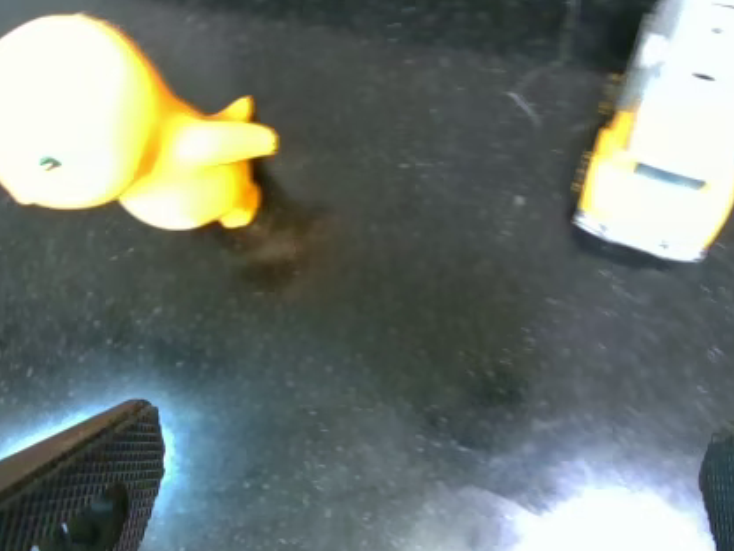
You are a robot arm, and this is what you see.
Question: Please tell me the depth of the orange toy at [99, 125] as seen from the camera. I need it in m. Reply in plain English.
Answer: Its depth is about 0.205 m.

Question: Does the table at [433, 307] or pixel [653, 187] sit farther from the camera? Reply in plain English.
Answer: the table at [433, 307]

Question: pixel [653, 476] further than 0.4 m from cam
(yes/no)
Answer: No

